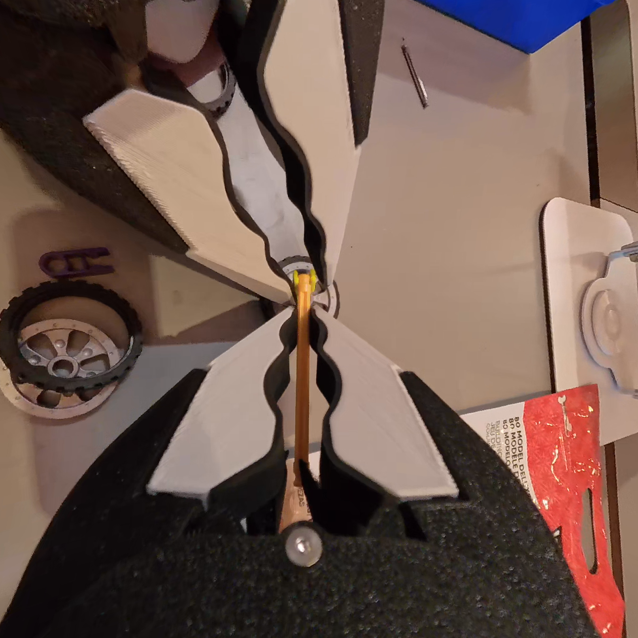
Which is the closer of the two, the rod seen at (302, 374) or the dark pin seen at (414, 72)? The rod
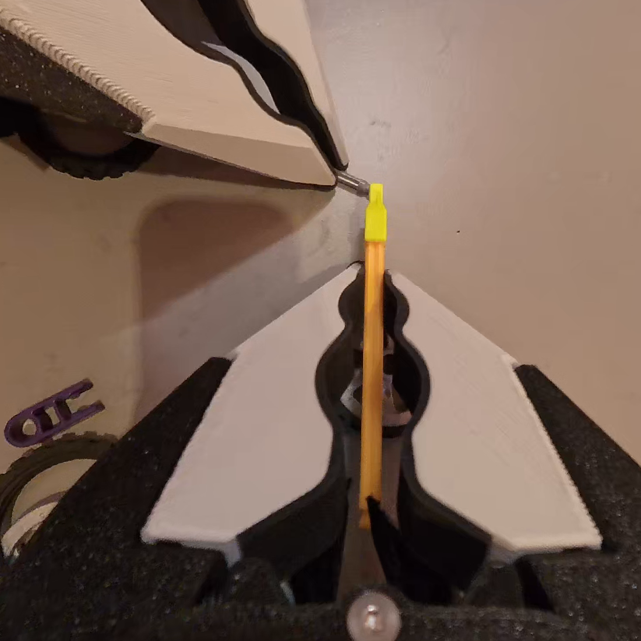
Which is the closer of the two, the yellow rod seen at (373, 341) or the connector seen at (50, 417)? The yellow rod
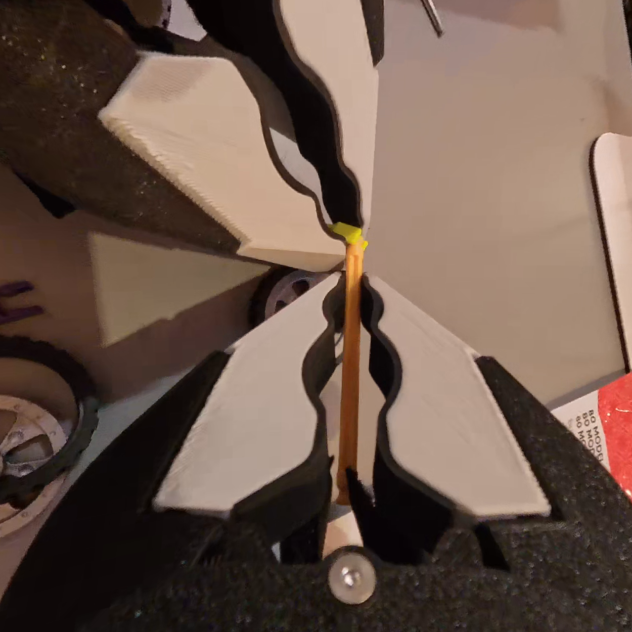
Which is the closer of the two, the spot at pixel (500, 300) or the thin orange-brown rod seen at (349, 372)? The thin orange-brown rod seen at (349, 372)
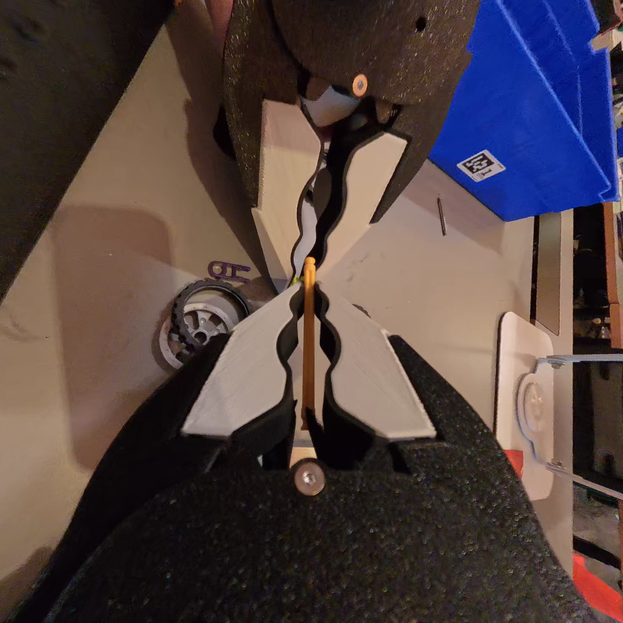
Which is the closer of the two, the white board seen at (513, 350) or the thin orange rod seen at (308, 340)? The thin orange rod
